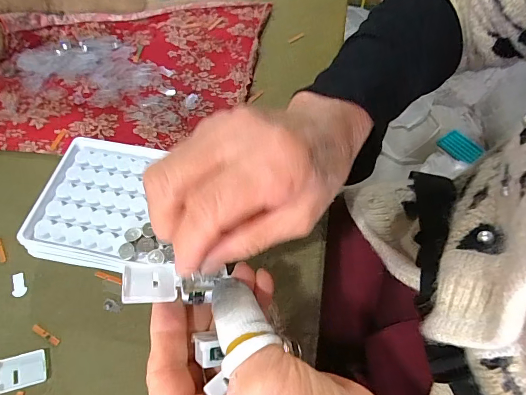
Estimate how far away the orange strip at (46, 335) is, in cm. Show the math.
Edges: (32, 326), (59, 344)
Real span ≈ 2.1 cm
Span in pixels = √((59 − 32)² + (344 − 326)²) = 32 px
Focal length ≈ 370 px
Distance = focal length × real span / span in pixels = 370 × 2.1 / 32 = 24.3 cm
